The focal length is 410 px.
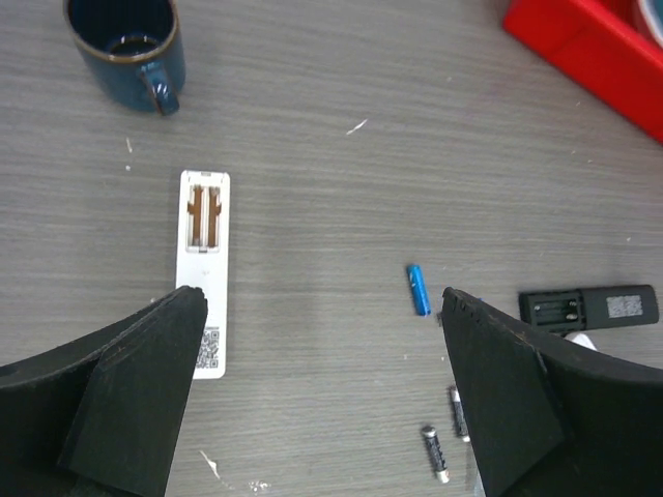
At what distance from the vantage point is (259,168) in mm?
330

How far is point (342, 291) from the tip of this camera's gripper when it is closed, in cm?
18.3

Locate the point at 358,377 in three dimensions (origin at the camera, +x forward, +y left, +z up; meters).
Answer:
(0.324, -0.021, -0.101)

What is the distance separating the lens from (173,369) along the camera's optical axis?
119 millimetres

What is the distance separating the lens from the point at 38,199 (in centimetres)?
28.5

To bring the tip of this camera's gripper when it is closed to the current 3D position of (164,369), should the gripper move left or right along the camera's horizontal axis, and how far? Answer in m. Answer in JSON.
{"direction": "left", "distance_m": 0.043}

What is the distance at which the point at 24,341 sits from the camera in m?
0.270

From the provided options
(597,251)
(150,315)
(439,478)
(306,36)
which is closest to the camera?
(150,315)

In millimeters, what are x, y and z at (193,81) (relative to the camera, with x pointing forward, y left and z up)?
(327, 113, 137)

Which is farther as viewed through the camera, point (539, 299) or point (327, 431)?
point (539, 299)

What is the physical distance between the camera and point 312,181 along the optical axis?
0.340 m

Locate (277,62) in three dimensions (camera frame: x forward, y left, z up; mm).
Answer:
(348, 48, 162)

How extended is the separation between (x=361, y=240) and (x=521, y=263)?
0.160 m

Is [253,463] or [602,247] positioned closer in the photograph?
[253,463]

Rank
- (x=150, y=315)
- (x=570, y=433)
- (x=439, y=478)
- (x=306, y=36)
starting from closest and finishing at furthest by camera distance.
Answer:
(x=570, y=433), (x=150, y=315), (x=439, y=478), (x=306, y=36)

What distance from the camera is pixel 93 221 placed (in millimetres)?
292

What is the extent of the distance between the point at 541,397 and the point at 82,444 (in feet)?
0.294

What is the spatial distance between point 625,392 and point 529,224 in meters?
0.364

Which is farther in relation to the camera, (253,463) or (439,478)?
(439,478)

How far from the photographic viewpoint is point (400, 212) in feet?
1.168

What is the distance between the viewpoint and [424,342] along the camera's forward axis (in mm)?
343

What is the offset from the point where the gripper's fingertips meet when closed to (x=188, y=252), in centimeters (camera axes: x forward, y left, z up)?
(13.6, 9.8, 1.7)

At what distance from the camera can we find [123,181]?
11.86 inches

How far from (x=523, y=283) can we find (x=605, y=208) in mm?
134

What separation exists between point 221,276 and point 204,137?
116mm

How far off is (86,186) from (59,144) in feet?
0.121

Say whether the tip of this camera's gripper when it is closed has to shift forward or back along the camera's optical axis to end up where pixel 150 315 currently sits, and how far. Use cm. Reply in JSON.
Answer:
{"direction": "back", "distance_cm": 3.5}
